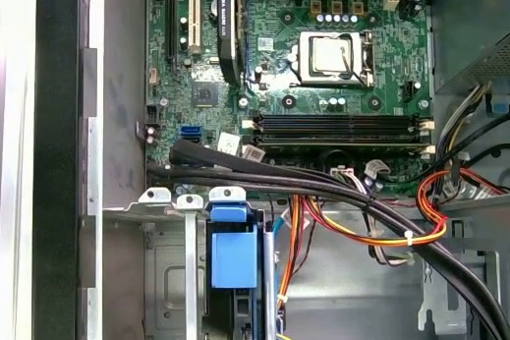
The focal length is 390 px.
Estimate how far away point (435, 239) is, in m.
0.250
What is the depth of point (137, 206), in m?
0.192
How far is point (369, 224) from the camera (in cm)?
28.1
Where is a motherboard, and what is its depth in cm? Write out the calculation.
Location: (303, 72)
Endpoints: (145, 79), (428, 79)
Apparent span = 428 - 145 = 283 px
Physical span ≈ 24.5 cm
Depth = focal length · physical span / apparent span = 390 · 24.5 / 283 = 33.8 cm
